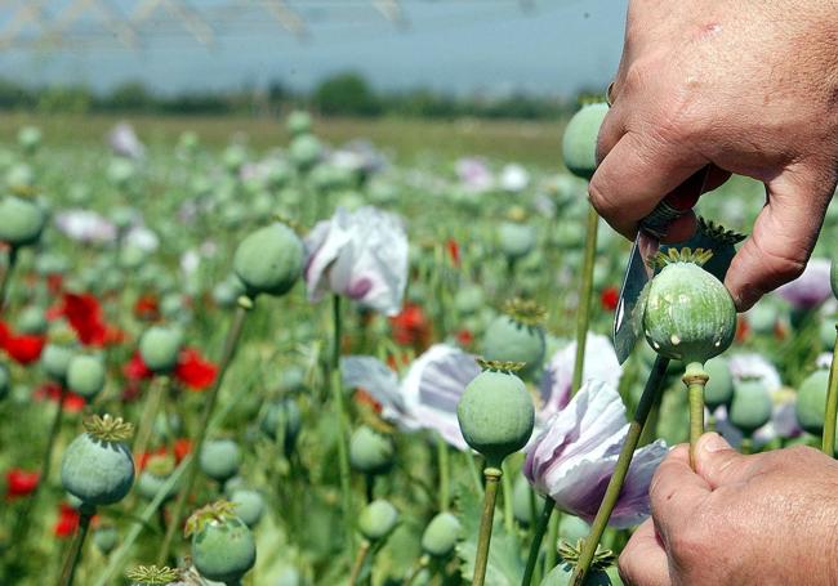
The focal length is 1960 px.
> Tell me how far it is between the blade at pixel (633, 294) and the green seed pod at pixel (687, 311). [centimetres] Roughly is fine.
9
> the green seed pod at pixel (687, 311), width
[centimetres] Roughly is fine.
4
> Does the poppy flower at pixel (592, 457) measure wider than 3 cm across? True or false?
true
